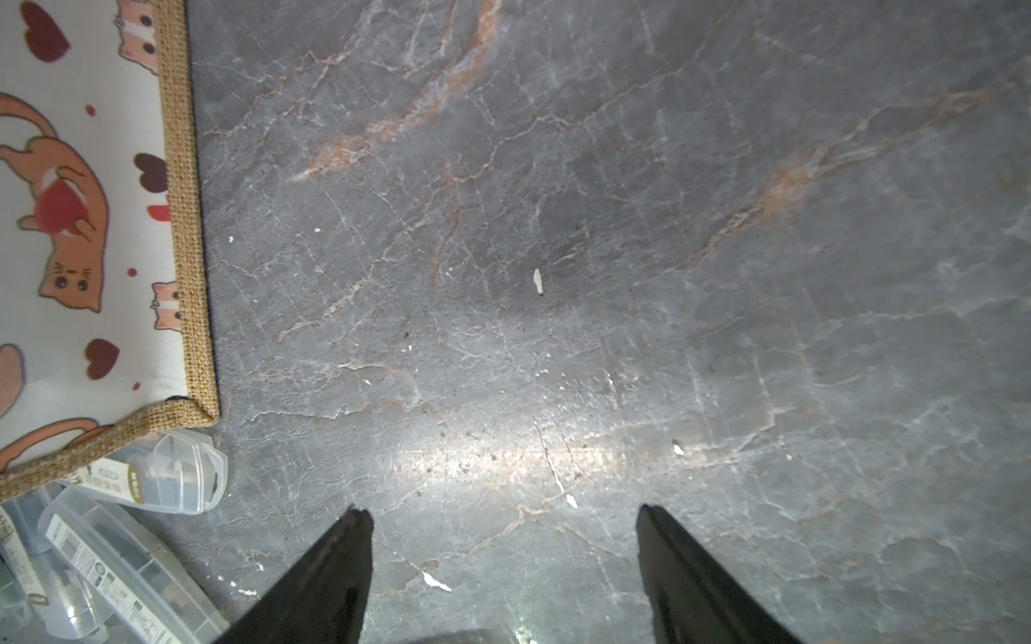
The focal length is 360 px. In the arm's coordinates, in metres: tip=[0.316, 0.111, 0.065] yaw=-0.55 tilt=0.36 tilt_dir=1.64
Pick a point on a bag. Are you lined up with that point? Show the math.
Bag: at (85, 224)
Where the gripper would land: (537, 425)
Gap right in the picture ≈ -0.170 m
Gap up in the picture ≈ 0.074 m
Picture right, in the arm's axes = (cos(yaw), sin(yaw)) = (cos(-0.55), sin(-0.55)) = (0.853, -0.523)
Picture up, in the arm's axes = (-sin(yaw), cos(yaw)) = (0.523, 0.853)
Move = gap right · picture right + gap up · picture up = -0.170 · (0.853, -0.523) + 0.074 · (0.523, 0.853) = (-0.106, 0.152) m
Target = tip + move = (0.316, 0.111) + (-0.106, 0.152) = (0.210, 0.263) m
Distance to move = √((-0.106)² + 0.152²) = 0.185 m
Lined up (within 0.02 m)? 0.185 ≥ 0.02, so no
